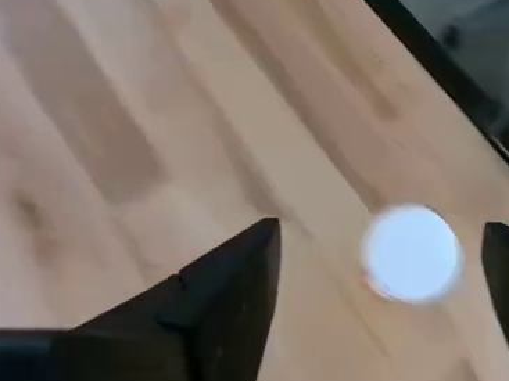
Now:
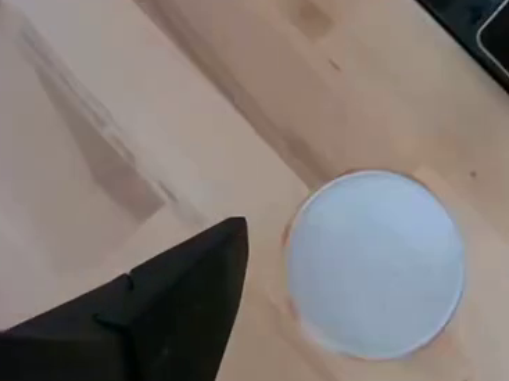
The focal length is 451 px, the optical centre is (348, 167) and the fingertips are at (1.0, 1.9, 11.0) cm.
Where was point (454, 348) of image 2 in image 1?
[446, 314]
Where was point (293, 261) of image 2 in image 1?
[367, 250]
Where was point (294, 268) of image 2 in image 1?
[368, 251]
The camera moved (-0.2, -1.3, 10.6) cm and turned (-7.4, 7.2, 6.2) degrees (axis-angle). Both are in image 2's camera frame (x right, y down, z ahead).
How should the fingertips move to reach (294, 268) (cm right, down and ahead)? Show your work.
Match in image 1: (368, 251)
Lens distortion: small
Without the rotation = (368, 251) rotated by (7.4, -7.2, -6.2) degrees = (317, 192)
Disparity in y = 192 − 268 = -76 px
Pixels from centre = 192 − 167 = 25 px
Depth = (focal length × move down − pixels from centre × move ahead) / disparity = (451 × (-1.3) − 25 × 10.6) / (-76) = (-586.3 − 265) / (-76) = -851.3 / (-76) = 11.2 cm
Right of the camera = (x − centre x) × depth / focal length = (294 − 348) × 11.2 / 451 = -1.3 cm
Down from the camera = (y − centre y) × depth / focal length = (268 − 167) × 11.2 / 451 = 2.5 cm
From the fingertips = (right, down, depth) − fingertips = (-1.3, 2.5, 11.2) − (1.0, 1.9, 11.0) = (-2.3, 0.6, 0.2) cm
Between the fingers? maybe
